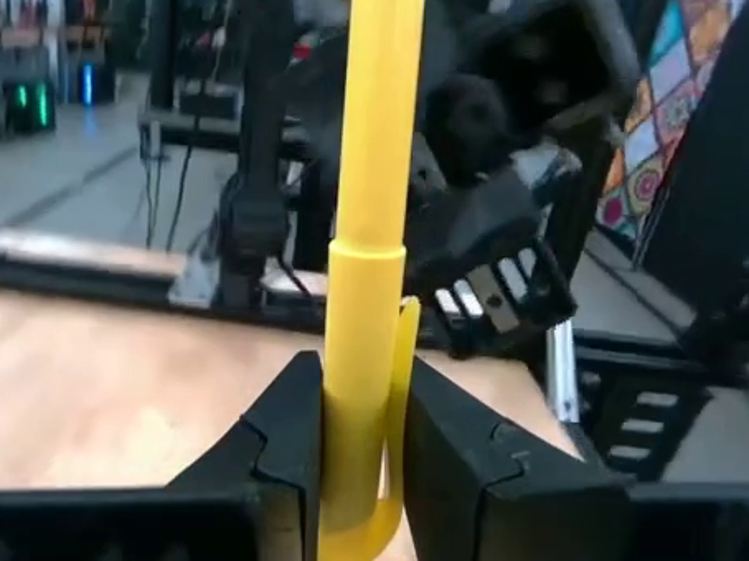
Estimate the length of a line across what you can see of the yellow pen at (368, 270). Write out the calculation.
True size: about 1.1 cm
Edge pixels: (329, 268), (403, 272)
Size in pixels = sqrt((403 - 329)^2 + (272 - 268)^2) = 74 px
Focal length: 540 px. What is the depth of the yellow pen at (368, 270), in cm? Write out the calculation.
Distance from the camera = focal length * true size / size in pixels = 540 * 1.1 / 74 = 8.0 cm
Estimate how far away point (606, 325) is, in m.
2.800
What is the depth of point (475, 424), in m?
0.072
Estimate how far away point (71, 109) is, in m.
5.342
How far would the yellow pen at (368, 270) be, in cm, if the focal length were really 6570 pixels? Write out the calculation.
Distance from the camera = focal length * true size / size in pixels = 6570 * 1.1 / 74 = 97.7 cm
